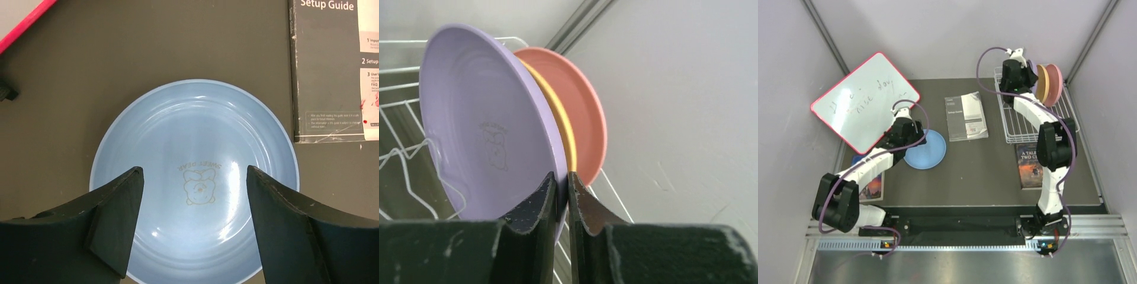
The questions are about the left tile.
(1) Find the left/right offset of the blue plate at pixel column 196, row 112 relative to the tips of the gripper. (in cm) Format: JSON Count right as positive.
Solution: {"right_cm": 0.2}
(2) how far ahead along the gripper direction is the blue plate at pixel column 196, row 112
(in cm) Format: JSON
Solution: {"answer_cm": 8.8}
